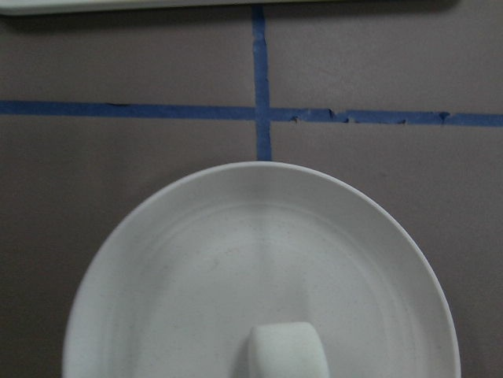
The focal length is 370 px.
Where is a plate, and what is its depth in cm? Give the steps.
Position in the image: (196, 268)
Opposite edges: (88, 269), (431, 269)
Apparent span = 431 − 88 = 343 px
Physical span ≈ 18.7 cm
Depth = focal length × physical span / apparent span = 370 × 18.7 / 343 = 20.2 cm
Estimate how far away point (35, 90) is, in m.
0.245
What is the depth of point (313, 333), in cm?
20.9
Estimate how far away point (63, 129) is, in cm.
23.9
